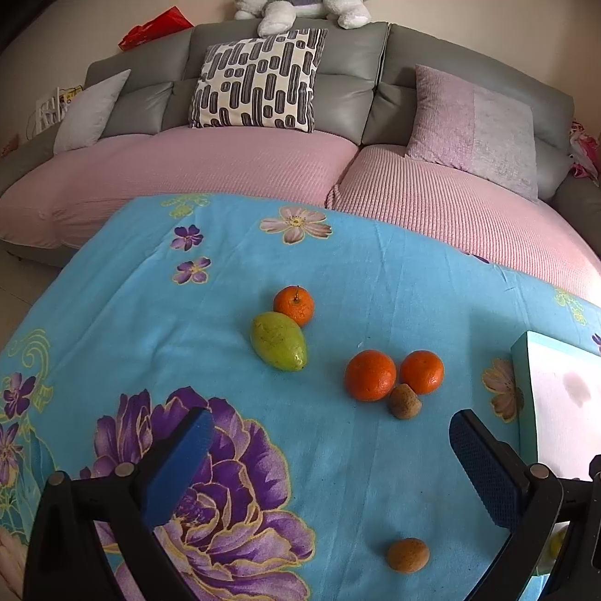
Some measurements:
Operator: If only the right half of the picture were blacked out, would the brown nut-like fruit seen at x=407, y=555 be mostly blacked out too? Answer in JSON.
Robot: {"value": "yes"}
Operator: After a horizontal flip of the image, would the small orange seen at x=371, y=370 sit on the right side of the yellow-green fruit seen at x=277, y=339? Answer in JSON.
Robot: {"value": "no"}
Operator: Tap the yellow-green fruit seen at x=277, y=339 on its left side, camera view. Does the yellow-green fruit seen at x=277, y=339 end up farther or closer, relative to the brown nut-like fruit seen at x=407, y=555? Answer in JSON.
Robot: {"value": "closer"}
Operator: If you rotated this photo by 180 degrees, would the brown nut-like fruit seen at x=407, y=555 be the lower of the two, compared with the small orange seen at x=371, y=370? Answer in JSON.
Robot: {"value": "no"}
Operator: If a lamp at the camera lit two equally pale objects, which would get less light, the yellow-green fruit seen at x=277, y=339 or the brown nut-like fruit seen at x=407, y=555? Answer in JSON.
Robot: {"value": "the yellow-green fruit"}
